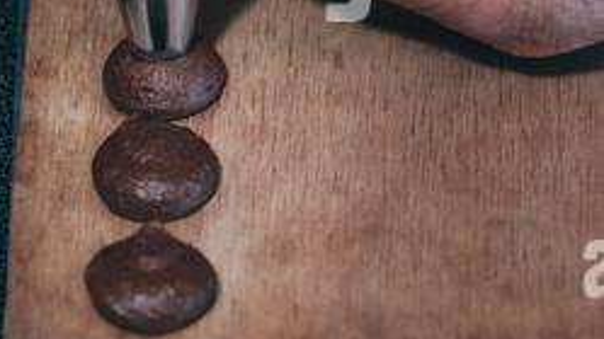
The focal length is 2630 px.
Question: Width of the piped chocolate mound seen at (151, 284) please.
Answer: 28 millimetres

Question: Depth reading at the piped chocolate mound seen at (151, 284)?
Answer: 567 millimetres

